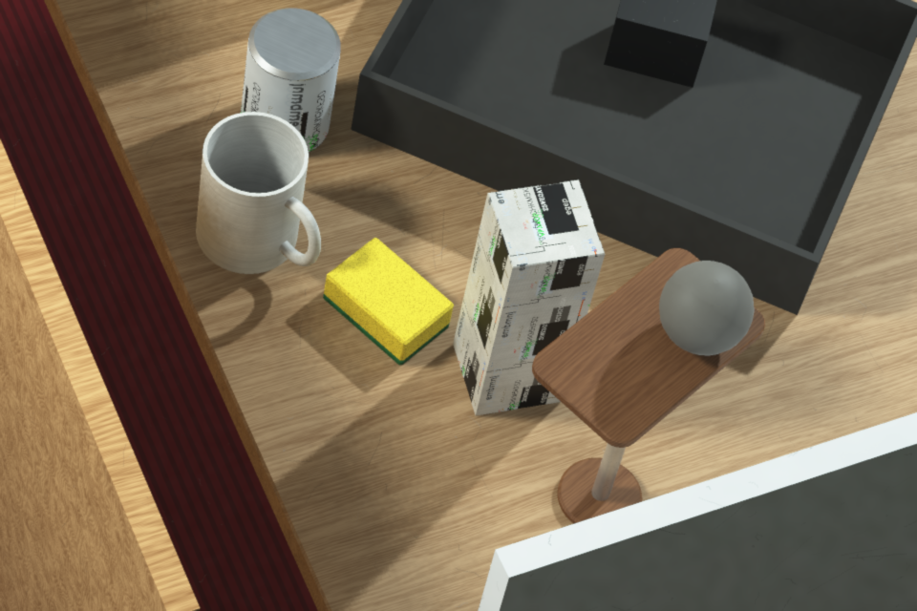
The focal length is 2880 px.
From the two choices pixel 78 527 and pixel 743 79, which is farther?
pixel 743 79

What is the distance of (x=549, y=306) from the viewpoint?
7.036ft

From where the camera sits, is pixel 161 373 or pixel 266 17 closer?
pixel 266 17

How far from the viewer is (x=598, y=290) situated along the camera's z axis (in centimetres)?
233.6

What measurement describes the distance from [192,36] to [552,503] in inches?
20.72

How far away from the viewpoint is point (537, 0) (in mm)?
2497

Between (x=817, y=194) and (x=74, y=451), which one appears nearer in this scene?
(x=74, y=451)

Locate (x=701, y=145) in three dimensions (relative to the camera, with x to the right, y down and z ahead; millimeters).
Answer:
(205, -135, 2430)

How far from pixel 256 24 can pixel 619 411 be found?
1.652ft

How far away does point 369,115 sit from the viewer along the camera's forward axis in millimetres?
2371

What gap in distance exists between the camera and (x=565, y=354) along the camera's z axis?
6.660ft

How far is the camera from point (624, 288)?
81.43 inches

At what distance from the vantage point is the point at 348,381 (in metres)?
2.256

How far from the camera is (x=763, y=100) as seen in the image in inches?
97.09

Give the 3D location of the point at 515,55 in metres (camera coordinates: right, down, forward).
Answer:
(0.049, -0.213, 2.459)

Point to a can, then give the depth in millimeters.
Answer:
(293, 71), 2282 millimeters

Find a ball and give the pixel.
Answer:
[706,307]

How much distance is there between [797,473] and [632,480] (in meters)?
0.470

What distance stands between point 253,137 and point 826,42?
0.544m
